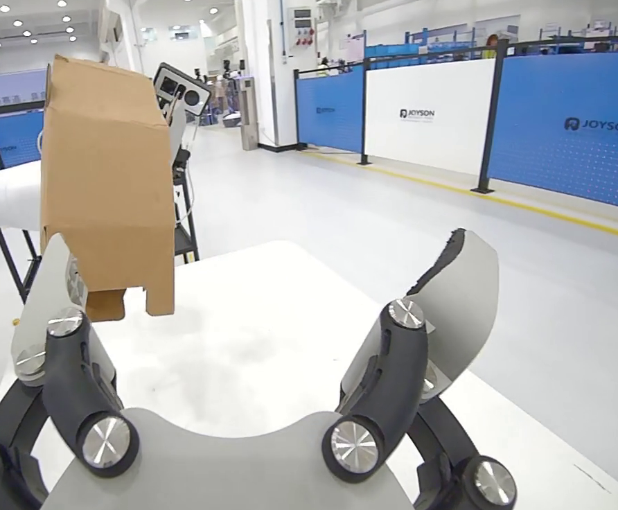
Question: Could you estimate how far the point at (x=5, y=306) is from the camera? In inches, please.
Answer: 59.6

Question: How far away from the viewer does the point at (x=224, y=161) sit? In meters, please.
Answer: 4.322

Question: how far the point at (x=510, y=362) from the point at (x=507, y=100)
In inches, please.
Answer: 83.7

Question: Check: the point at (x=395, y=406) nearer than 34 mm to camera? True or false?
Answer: false

